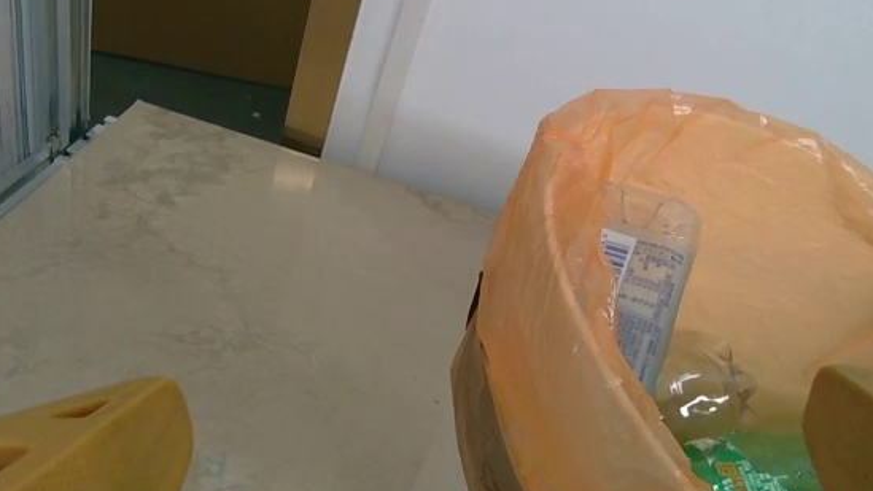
Given the orange bag near [813, 248], is the green bottle near [759, 472] down or up from it in the picture?

down

If we drive the gripper forward 20 centimetres, do the fingertips stop short of the point where they'd be even with the green bottle near [759, 472]?

no

Does the orange bag near [813, 248] have to move left or right to be centred horizontally in the picture?

left

Is the green bottle near [759, 472] offset to the right relative to the end effector?

yes

